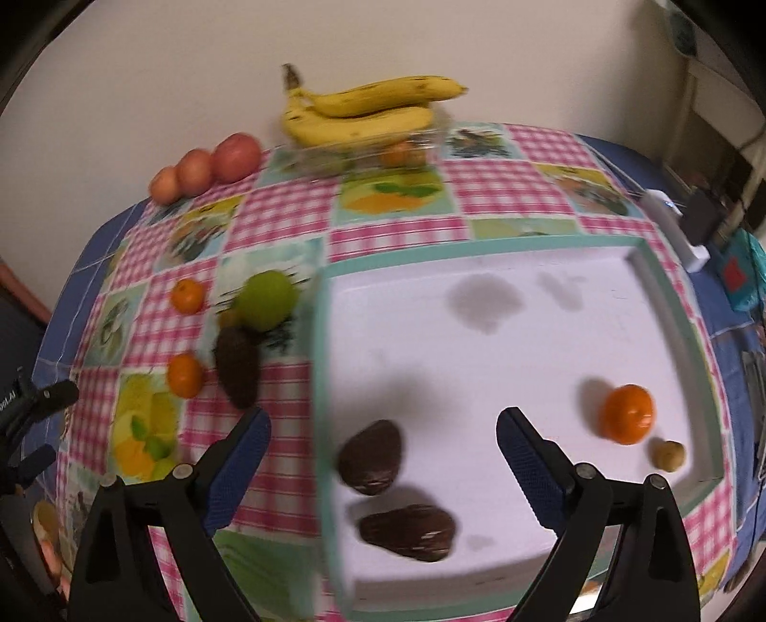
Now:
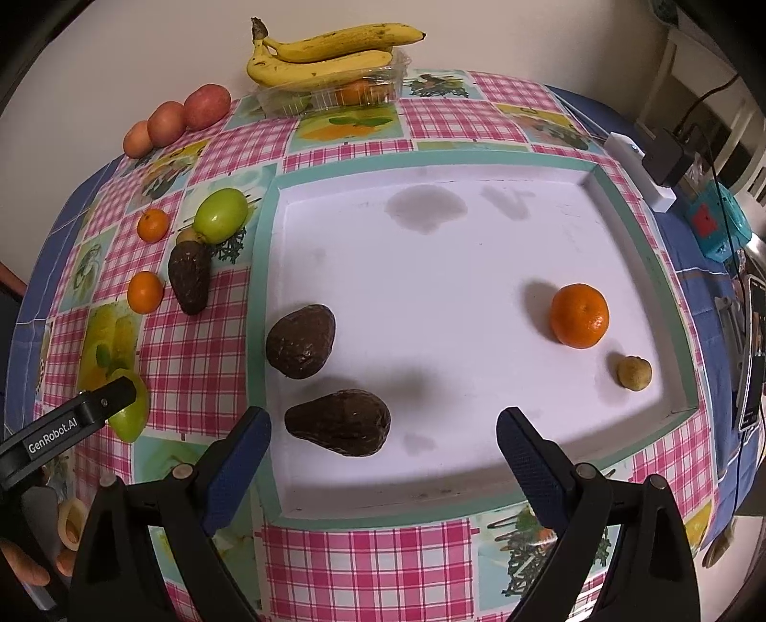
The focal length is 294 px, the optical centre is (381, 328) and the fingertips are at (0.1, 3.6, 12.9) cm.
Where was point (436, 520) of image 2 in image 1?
[490, 610]
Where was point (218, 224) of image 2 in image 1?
[264, 313]
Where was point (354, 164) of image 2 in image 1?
[409, 253]
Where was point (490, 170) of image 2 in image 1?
[545, 255]
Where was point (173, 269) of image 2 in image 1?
[219, 359]
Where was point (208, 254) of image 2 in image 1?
[254, 342]
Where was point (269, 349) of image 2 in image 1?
[343, 470]
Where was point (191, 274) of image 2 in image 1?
[239, 367]
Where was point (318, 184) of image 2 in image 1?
[372, 273]
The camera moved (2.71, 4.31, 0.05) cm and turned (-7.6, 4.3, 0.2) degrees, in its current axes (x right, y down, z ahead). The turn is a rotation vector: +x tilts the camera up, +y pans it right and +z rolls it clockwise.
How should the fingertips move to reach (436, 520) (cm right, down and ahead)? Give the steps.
Match in image 1: (490, 610)
Lens distortion: too large to triangulate
Estimated depth: about 11.1 cm
Right of the camera: about 2.5 cm
Down from the camera: about 8.7 cm
From the fingertips = (right, down, depth) - fingertips = (2.5, 8.7, 11.1) - (0.1, 3.6, 12.9) = (2.4, 5.1, -1.8) cm
Between the fingers? no
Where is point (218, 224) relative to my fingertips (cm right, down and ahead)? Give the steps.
Match in image 1: (264, 313)
Lens distortion: too large to triangulate
Estimated depth: about 18.8 cm
Right of the camera: about -12.4 cm
Down from the camera: about -7.9 cm
From the fingertips = (right, down, depth) - fingertips = (-12.4, -7.9, 18.8) - (0.1, 3.6, 12.9) = (-12.5, -11.5, 5.9) cm
Between the fingers? no
